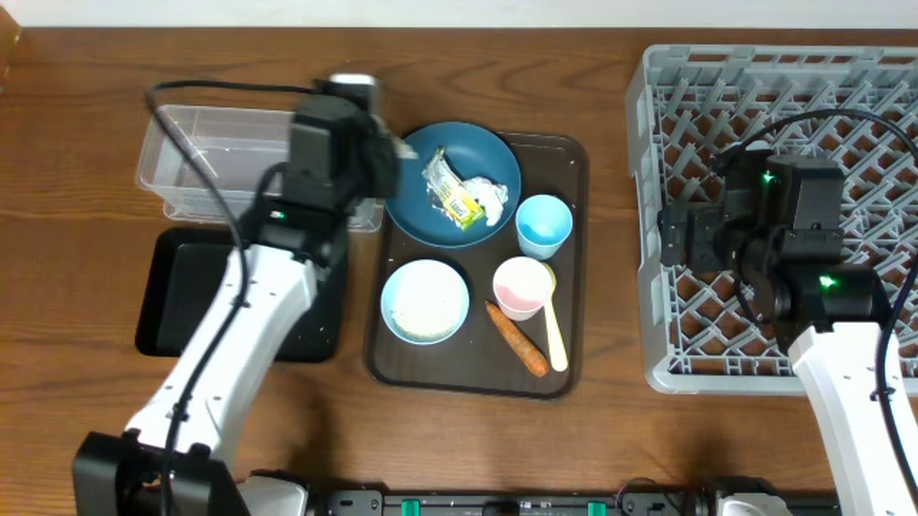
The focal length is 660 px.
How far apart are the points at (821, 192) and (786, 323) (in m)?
0.111
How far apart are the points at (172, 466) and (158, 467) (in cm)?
1.7
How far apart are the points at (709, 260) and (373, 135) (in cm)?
37.6
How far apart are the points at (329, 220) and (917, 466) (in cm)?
46.4
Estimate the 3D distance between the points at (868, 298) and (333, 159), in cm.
44.7
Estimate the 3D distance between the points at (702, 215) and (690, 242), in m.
0.030
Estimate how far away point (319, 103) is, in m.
0.588
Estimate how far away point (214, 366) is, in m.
0.455
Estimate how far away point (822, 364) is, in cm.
48.0
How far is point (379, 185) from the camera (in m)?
0.710
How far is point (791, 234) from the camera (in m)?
0.546
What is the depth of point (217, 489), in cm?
40.3
